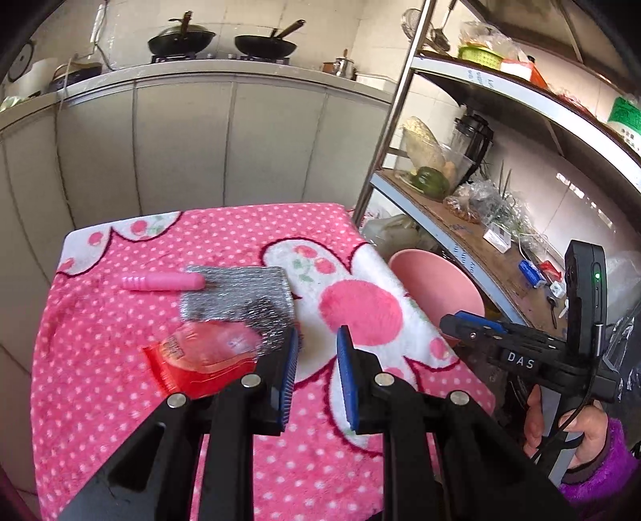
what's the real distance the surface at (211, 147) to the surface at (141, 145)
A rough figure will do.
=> 30 cm
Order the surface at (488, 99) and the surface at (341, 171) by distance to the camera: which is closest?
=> the surface at (488, 99)
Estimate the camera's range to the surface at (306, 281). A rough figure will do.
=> 32 cm
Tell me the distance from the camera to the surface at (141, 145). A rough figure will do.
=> 67 cm
